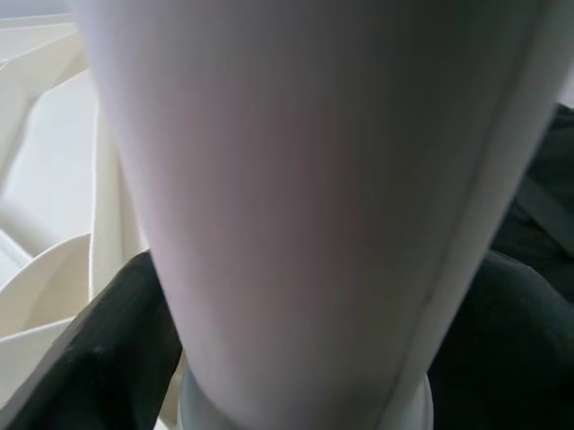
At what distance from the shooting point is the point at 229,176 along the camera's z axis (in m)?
0.05

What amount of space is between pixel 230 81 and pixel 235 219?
19mm

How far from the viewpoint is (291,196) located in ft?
0.17

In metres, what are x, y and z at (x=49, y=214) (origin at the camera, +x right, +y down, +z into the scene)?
(-0.117, 0.002, 0.179)

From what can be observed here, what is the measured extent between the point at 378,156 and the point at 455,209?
0.054 feet

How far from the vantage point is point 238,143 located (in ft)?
0.16

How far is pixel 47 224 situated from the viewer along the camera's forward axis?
17.3 centimetres

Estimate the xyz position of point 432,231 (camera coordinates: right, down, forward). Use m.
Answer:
(0.021, 0.003, 0.053)

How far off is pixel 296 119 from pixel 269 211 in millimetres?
14

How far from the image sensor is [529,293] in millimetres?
61

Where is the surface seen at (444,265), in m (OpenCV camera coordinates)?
(0.025, 0.009, 0.058)

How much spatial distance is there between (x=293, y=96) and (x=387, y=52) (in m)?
0.01

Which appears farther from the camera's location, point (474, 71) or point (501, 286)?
point (501, 286)

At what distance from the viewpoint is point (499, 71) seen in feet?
0.14

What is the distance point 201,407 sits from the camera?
0.07m

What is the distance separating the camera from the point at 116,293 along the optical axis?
0.06 meters

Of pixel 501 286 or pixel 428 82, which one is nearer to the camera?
pixel 428 82

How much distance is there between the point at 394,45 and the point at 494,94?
1.6 centimetres

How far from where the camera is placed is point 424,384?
6.3cm
